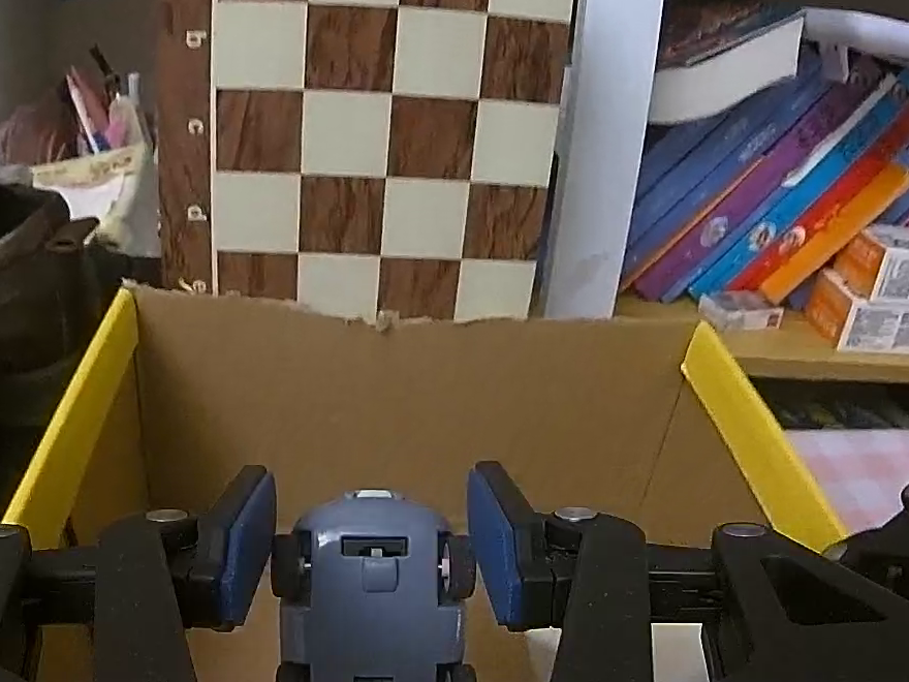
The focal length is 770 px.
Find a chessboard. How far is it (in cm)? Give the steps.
Position in the image: (367, 39)
Edge pixels: (157, 79), (560, 98)
Size in the image = sqrt((560 - 157)^2 + (98 - 79)^2) = 403 px
Real size: about 14.4 cm
Depth = focal length * real size / size in the image = 770 * 14.4 / 403 = 27.5 cm
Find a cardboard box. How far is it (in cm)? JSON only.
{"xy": [854, 323], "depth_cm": 45.0}
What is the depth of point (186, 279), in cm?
29.0
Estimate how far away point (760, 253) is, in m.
0.490
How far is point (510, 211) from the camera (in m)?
0.285
